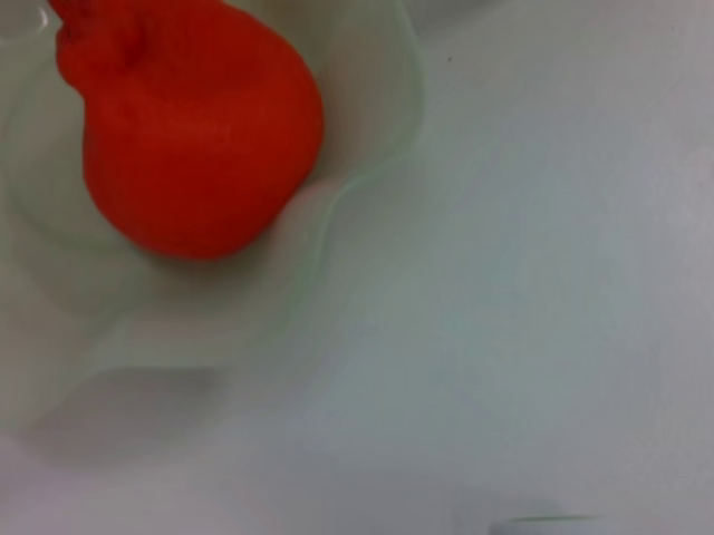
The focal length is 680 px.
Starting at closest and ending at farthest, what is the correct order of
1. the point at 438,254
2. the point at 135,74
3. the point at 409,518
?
the point at 135,74
the point at 409,518
the point at 438,254

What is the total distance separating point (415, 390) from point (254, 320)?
58mm

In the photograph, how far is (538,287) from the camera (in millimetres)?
228

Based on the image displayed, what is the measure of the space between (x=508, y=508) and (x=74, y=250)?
0.168m

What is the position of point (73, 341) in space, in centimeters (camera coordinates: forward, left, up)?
(23.1, 9.3, -2.4)

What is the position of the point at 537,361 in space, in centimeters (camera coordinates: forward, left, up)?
(22.0, -6.1, -3.0)

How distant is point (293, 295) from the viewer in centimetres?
22.9

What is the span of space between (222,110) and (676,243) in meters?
0.154

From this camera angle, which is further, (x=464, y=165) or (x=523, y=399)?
(x=464, y=165)

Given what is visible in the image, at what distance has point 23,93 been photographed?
0.260 meters

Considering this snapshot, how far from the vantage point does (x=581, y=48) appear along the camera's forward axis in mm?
254

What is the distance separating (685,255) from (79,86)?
0.194 m

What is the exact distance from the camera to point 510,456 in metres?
0.212

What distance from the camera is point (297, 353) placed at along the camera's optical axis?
0.226 metres

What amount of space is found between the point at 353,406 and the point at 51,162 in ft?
0.465

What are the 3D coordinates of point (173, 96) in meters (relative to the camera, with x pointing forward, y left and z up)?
(0.185, 0.047, 0.047)

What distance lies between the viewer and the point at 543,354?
221 millimetres

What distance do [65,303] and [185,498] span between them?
3.10 inches

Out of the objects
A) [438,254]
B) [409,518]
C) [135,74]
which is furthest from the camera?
[438,254]

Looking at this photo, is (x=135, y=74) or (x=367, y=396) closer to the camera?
(x=135, y=74)

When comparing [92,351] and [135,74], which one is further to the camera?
[92,351]

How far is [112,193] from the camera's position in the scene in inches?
7.55

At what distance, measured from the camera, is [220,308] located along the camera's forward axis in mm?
229
